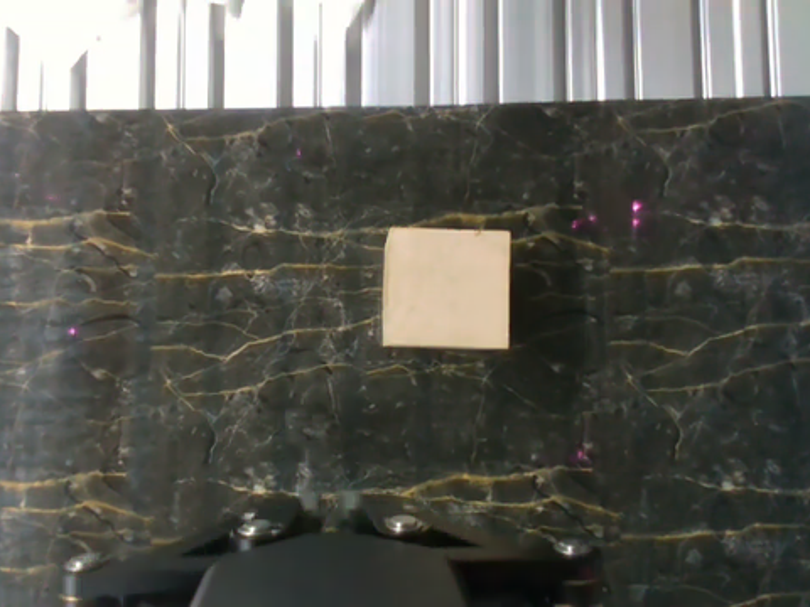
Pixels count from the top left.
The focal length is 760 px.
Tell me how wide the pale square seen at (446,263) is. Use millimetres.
About 61 millimetres across.

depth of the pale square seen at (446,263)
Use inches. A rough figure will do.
Roughly 15 inches from the viewpoint.

